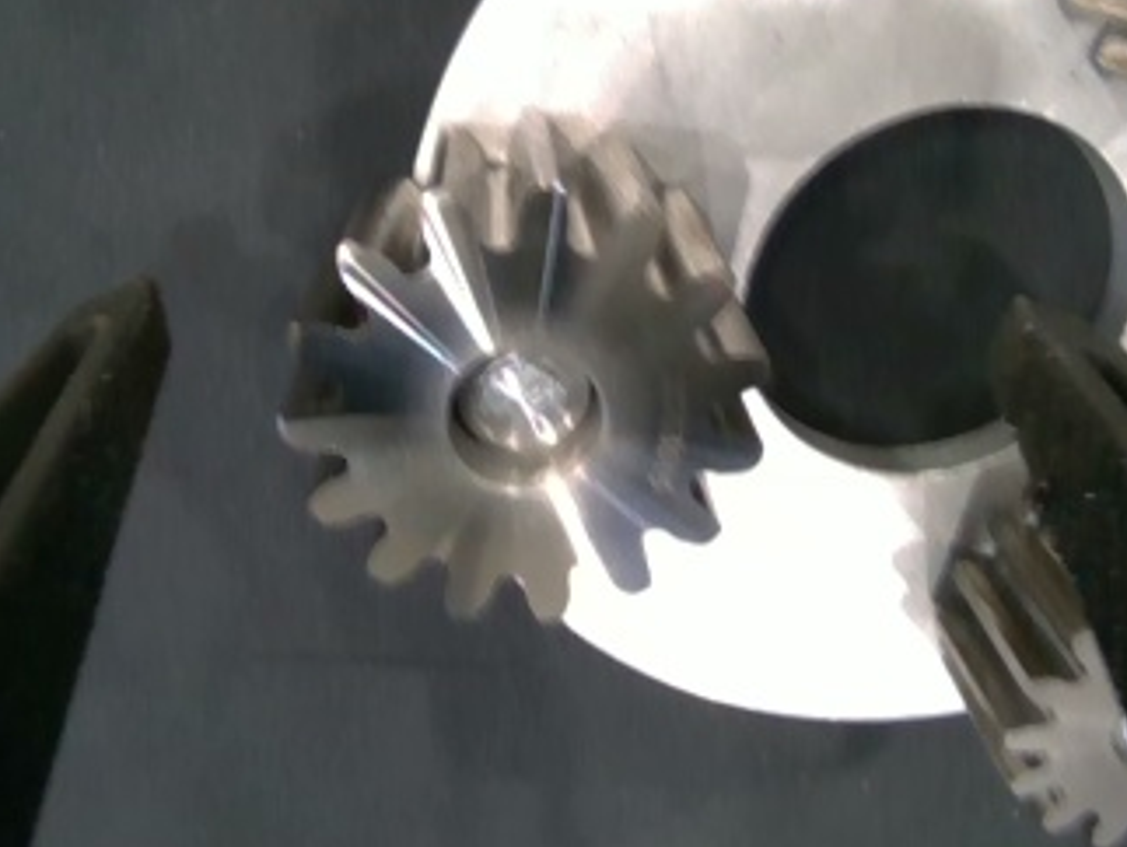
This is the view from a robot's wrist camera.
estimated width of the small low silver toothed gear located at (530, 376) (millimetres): 46
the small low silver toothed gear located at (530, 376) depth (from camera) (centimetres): 11.6
